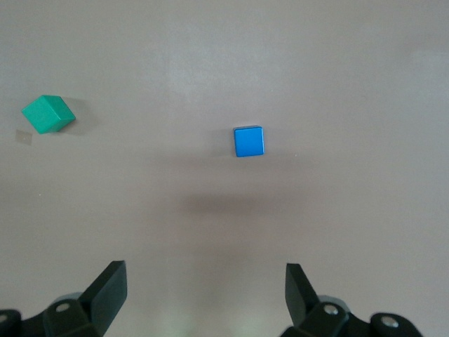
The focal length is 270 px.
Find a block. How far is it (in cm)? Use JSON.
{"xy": [47, 114], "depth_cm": 45.8}
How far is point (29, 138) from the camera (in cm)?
51.8
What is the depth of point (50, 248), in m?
0.57
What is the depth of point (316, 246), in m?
0.58
